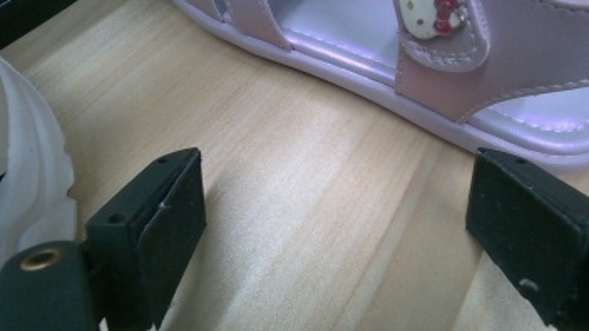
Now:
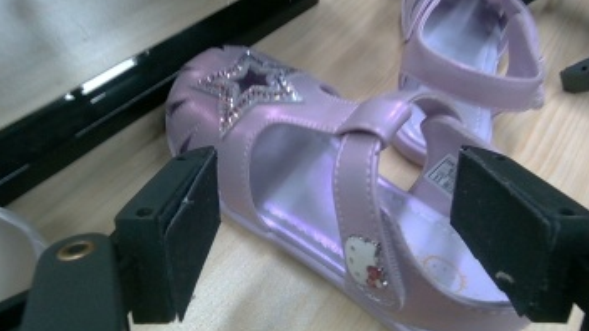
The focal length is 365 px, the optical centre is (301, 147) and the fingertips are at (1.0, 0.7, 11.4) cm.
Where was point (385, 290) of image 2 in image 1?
[463, 31]
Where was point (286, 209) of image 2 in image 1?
[311, 25]
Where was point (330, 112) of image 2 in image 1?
out of view
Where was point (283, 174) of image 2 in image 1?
out of view
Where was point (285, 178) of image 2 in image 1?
out of view
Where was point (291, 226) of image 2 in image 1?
[321, 41]
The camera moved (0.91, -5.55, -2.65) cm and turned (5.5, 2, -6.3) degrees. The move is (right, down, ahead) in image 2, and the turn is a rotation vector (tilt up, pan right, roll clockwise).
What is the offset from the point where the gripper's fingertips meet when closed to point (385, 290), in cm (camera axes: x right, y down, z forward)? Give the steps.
In image 1: (463, 31)
Lens distortion: small
Without the rotation = (463, 31) rotated by (-5.5, -2, 6.3) degrees = (454, 87)
Parallax in y = 87 − 290 = -203 px
Pixels from centre = 87 − 147 = -60 px
Depth = (focal length × move down − pixels from centre × move ahead) / parallax = (365 × (-5.55) − (-60) × (-2.65)) / (-203) = (-2025.75 − 159) / (-203) = -2184.75 / (-203) = 10.8 cm
Right of the camera = (x − centre x) × depth / focal length = (385 − 301) × 10.8 / 365 = 2.5 cm
Down from the camera = (y − centre y) × depth / focal length = (290 − 147) × 10.8 / 365 = 4.2 cm
From the fingertips = (right, down, depth) − fingertips = (2.5, 4.2, 10.8) − (1.0, 0.7, 11.4) = (1.5, 3.5, -0.6) cm
Between the fingers? no
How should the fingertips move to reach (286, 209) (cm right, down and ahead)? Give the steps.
In image 1: (311, 25)
Lens distortion: small
Without the rotation = (311, 25) rotated by (-5.5, -2, 6.3) degrees = (309, 64)
Parallax in y = 64 − 209 = -145 px
Pixels from centre = 64 − 147 = -83 px
Depth = (focal length × move down − pixels from centre × move ahead) / parallax = (365 × (-5.55) − (-83) × (-2.65)) / (-145) = (-2025.75 − 219.95) / (-145) = -2245.7 / (-145) = 15.5 cm
Right of the camera = (x − centre x) × depth / focal length = (286 − 301) × 15.5 / 365 = -0.6 cm
Down from the camera = (y − centre y) × depth / focal length = (209 − 147) × 15.5 / 365 = 2.6 cm
From the fingertips = (right, down, depth) − fingertips = (-0.6, 2.6, 15.5) − (1.0, 0.7, 11.4) = (-1.6, 1.9, 4.1) cm
Between the fingers? no
